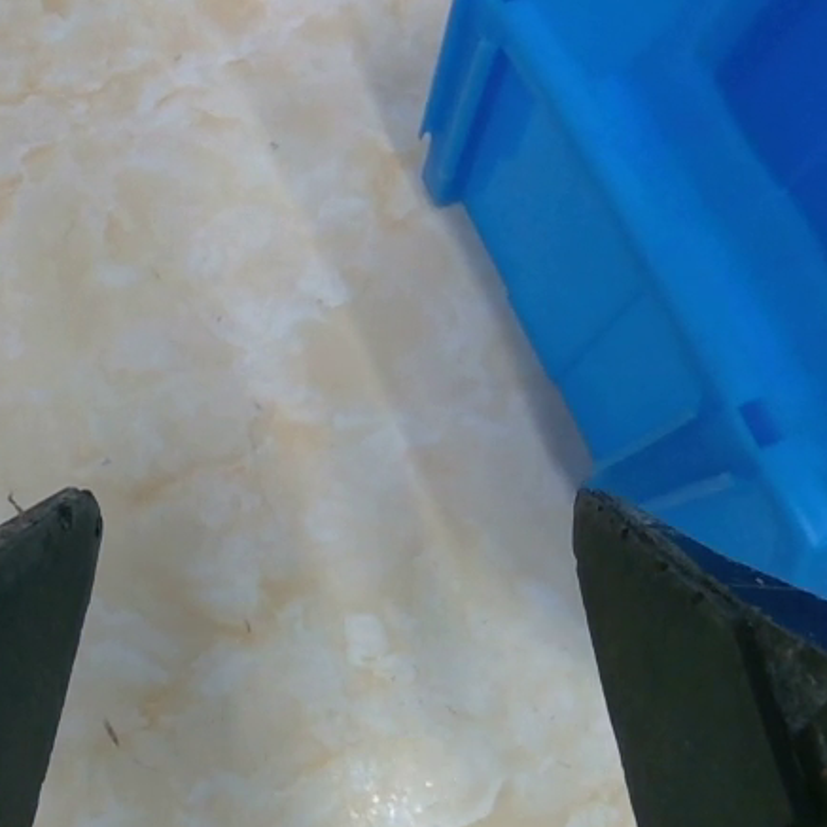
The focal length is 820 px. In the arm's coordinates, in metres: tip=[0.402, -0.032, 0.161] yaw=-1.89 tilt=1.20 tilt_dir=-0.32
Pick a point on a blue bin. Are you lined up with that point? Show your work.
Blue bin: pixel (778, 144)
Where the gripper would land if lowered vertically: (332, 594)
Gap right in the picture ≈ 0.181 m
Gap up in the picture ≈ 0.176 m
Picture right, in the arm's axes = (cos(yaw), sin(yaw)) = (cos(-1.89), sin(-1.89)) = (-0.314, -0.949)
Picture up, in the arm's axes = (-sin(yaw), cos(yaw)) = (0.949, -0.314)
Move = gap right × picture right + gap up × picture up = 0.181 × (-0.314, -0.949) + 0.176 × (0.949, -0.314) = (0.110, -0.227) m
Target = tip + move = (0.402, -0.032) + (0.110, -0.227) = (0.512, -0.259) m
Length of the move = √(0.110² + (-0.227)²) = 0.252 m
Lined up (within 0.02 m)? 0.252 ≥ 0.02, so no
